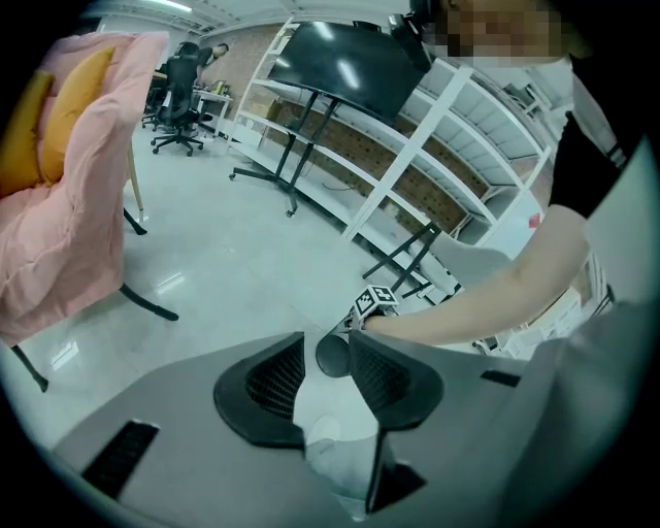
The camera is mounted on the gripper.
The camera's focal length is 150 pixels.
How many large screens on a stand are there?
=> There is one large screen on a stand.
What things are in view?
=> In view are a pink chair, yellow cushions, a large screen on a stand, white shelves, a black office chair, a black-and-white patterned marker cube, people and a gripper.
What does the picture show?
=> A fisheye view past a gripper's jaws shows a bright room with shelving, furniture, a large dark screen and a person reaching out an arm.
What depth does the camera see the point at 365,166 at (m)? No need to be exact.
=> 1.72 m
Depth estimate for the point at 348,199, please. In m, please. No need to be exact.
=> 1.94 m
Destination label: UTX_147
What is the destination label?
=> The destination label is UTX_147.
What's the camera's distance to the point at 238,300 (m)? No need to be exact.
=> 0.59 m
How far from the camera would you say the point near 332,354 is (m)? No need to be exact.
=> 0.61 m
